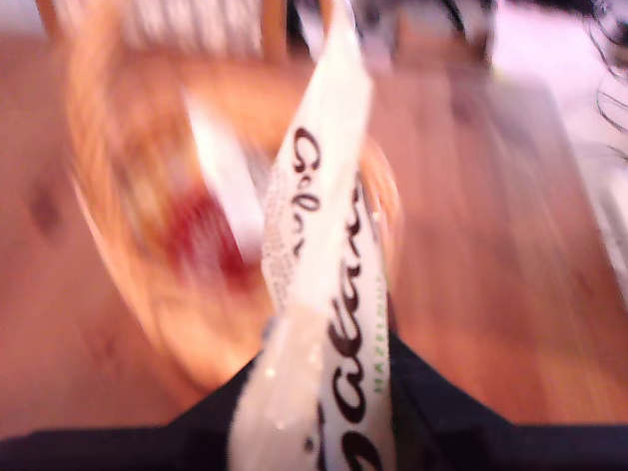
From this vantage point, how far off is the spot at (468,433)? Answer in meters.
0.065

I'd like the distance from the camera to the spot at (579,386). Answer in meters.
0.340

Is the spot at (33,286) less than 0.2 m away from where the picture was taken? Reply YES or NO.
NO.

